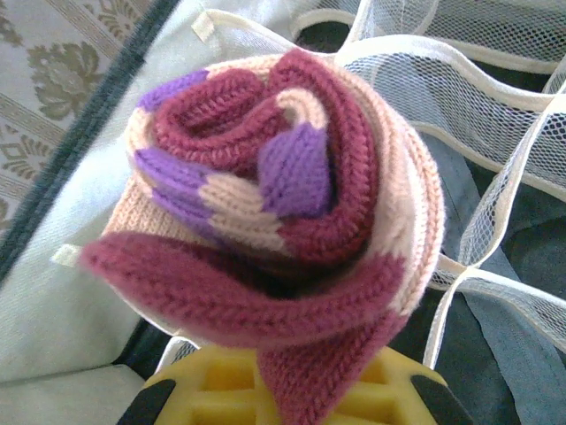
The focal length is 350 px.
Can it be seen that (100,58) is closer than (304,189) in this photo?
No

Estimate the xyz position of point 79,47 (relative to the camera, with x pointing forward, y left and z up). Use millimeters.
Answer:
(276, 167, 134)

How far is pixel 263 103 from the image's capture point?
5.9 cm

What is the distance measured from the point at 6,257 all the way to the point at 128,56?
9.2cm

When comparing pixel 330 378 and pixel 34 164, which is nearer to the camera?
pixel 330 378

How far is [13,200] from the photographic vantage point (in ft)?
0.89

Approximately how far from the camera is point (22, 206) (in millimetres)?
128

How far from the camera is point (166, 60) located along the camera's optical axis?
0.15m

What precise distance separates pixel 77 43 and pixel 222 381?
1.006ft

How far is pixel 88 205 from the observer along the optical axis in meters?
0.14

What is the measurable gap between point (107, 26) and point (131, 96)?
0.20m

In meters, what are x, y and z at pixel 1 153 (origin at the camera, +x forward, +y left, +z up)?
(0.254, 0.212, 0.044)

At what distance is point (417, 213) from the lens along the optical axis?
0.06 metres

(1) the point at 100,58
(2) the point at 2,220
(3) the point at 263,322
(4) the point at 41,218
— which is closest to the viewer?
(3) the point at 263,322

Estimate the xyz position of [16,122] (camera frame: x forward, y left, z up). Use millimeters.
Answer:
(255, 202, 68)

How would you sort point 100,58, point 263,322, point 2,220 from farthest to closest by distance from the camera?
point 100,58, point 2,220, point 263,322

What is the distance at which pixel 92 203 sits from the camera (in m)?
0.14

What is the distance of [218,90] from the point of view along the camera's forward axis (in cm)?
6.1

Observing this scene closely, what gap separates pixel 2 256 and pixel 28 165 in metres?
0.18

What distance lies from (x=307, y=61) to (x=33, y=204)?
4.86 inches

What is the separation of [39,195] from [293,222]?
12.2 cm

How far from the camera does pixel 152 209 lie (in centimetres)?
5.9

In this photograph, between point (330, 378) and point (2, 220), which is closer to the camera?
point (330, 378)
